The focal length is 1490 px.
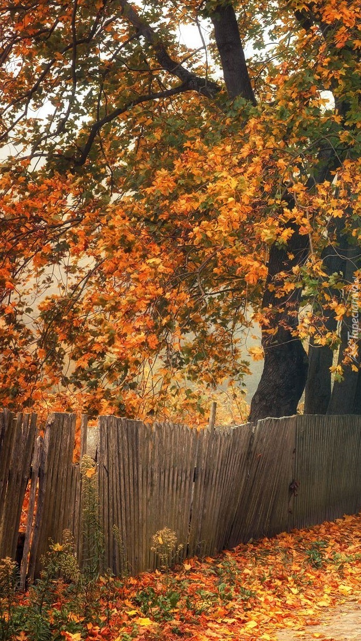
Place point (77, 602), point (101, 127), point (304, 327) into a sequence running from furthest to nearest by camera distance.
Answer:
1. point (101, 127)
2. point (304, 327)
3. point (77, 602)

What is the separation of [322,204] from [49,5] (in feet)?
22.8

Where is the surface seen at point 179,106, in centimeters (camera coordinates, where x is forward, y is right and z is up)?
(2620, -1, 377)

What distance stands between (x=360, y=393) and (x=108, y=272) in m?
11.0

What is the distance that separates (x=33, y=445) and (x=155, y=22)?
1205cm

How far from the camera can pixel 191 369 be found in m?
23.6

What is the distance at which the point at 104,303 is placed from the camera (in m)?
16.5

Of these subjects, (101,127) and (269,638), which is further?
(101,127)

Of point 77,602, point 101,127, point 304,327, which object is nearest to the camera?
point 77,602

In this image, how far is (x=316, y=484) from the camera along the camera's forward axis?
2255cm

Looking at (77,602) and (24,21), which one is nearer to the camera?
(77,602)

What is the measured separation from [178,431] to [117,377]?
237cm

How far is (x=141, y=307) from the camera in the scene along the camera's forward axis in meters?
16.4

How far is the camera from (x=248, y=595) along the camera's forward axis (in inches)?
531

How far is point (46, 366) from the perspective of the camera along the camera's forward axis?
19.3 metres

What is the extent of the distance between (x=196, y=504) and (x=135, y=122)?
847 centimetres

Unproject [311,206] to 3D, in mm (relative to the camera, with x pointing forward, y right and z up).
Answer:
(17062, 1497, 1301)

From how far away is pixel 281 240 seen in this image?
1634cm

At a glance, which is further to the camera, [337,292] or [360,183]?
[337,292]

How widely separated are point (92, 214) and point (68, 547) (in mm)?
7592

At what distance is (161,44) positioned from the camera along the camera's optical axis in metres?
22.2

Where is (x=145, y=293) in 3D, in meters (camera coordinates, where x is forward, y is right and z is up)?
(16.87, -0.40, 0.31)

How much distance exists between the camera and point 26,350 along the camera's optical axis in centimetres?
2055
